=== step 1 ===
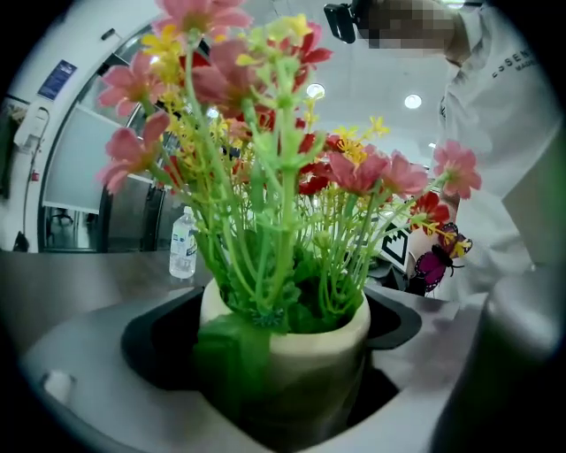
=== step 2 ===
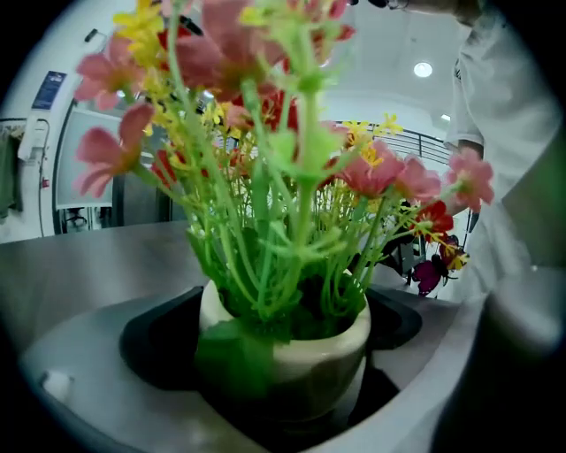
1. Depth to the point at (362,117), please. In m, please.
3.01 m
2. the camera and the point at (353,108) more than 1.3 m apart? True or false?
True
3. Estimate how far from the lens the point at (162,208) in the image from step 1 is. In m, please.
1.80 m
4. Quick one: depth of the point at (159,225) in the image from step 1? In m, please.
1.79 m
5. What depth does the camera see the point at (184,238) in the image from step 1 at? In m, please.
0.31 m
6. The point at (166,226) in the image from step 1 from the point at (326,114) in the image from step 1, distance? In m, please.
5.34 m
